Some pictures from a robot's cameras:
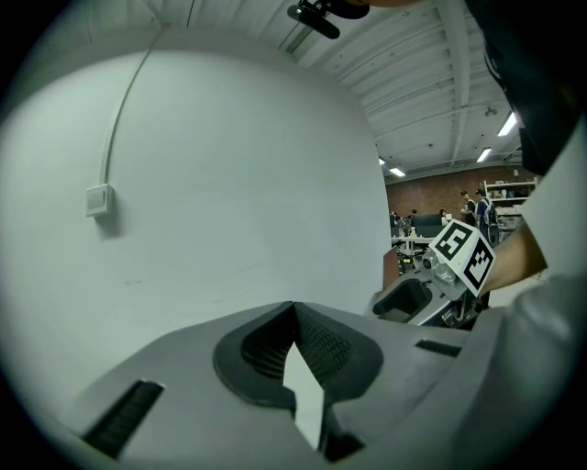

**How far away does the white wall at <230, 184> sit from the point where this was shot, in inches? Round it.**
20 inches.

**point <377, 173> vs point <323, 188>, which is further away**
Point <377, 173>.

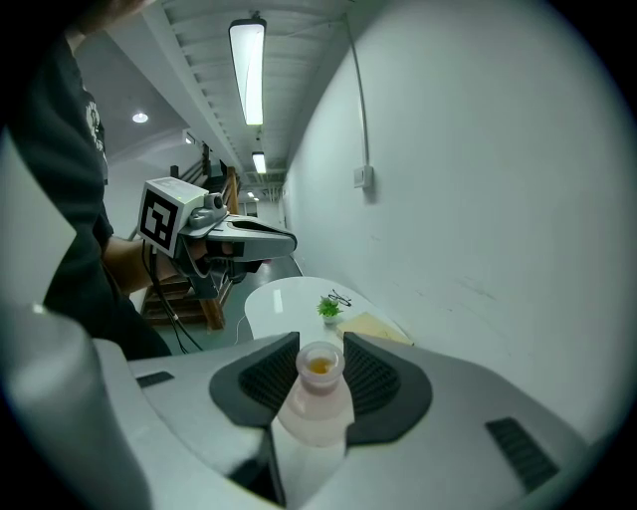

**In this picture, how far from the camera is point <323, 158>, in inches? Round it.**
46 inches.

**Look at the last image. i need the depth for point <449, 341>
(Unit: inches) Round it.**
13 inches.

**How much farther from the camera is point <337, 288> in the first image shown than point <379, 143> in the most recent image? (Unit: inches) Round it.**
13 inches.

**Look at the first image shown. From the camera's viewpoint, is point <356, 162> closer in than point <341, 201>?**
No.

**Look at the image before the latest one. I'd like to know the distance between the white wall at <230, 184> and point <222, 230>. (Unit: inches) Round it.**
7 inches.

